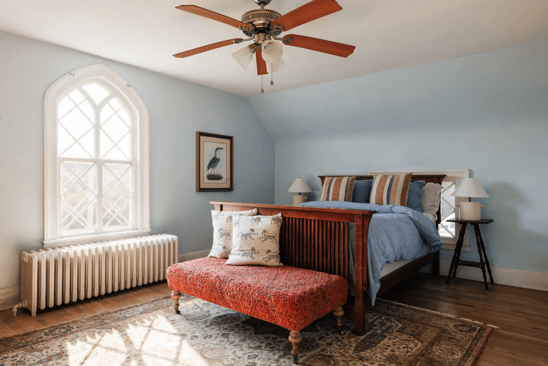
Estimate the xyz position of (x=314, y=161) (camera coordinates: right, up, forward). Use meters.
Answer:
(0.64, 0.35, 5.32)

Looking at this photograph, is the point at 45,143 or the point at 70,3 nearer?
the point at 70,3

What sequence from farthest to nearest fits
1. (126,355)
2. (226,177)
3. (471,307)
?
(226,177)
(471,307)
(126,355)

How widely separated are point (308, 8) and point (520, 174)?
3151 mm

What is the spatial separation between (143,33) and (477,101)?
11.4 feet

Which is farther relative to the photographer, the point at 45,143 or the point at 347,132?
the point at 347,132

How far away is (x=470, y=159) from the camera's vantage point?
12.8ft

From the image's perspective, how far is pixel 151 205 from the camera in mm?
3914

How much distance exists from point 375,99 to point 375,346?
3.00 meters

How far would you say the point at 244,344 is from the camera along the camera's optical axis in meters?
2.26

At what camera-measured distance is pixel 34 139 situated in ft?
9.96

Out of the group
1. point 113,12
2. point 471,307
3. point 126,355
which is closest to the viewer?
point 126,355

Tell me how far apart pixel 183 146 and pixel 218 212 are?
5.14 feet

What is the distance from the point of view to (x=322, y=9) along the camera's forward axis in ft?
5.91

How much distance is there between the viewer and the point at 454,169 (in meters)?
3.99

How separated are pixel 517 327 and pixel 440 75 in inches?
98.4

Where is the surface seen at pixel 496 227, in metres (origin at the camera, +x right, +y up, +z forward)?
(2.49, -0.49, 3.74)

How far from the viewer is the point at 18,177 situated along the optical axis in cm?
295

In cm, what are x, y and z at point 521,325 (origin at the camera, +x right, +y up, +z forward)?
(191, -110, 257)

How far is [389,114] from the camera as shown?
14.2 ft

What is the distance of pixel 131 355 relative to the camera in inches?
83.4

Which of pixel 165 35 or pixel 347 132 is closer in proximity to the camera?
pixel 165 35

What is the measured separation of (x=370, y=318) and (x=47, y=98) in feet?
11.3
